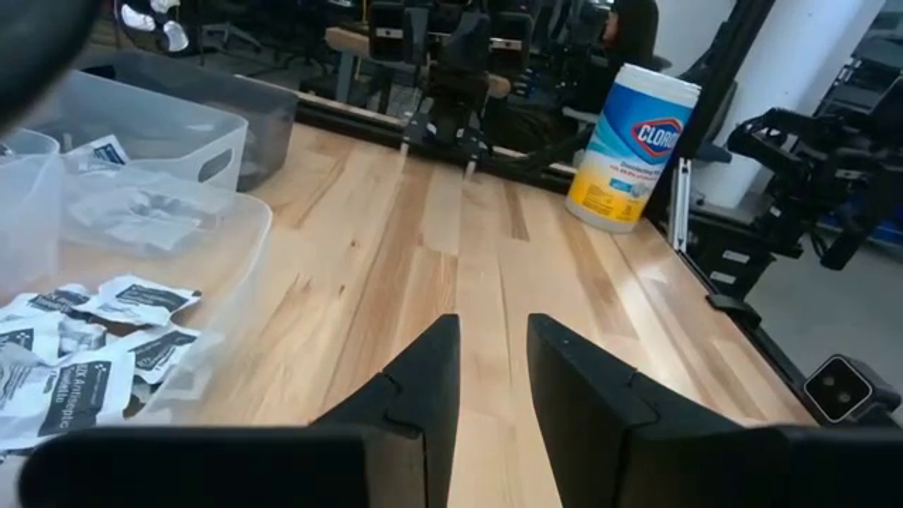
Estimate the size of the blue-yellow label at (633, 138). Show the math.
True size: about 16.2 cm
Endpoints: (598, 213), (653, 97)
Size in pixels = sqrt((653 - 598)^2 + (213 - 97)^2) = 128 px
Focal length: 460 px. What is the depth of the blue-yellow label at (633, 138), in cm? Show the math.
Distance from the camera = focal length * true size / size in pixels = 460 * 16.2 / 128 = 58.2 cm
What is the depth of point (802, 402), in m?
0.40
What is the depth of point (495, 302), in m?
0.41
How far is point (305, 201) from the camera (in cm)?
48.6
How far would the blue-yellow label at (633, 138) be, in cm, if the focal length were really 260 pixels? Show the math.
Distance from the camera = focal length * true size / size in pixels = 260 * 16.2 / 128 = 32.9 cm
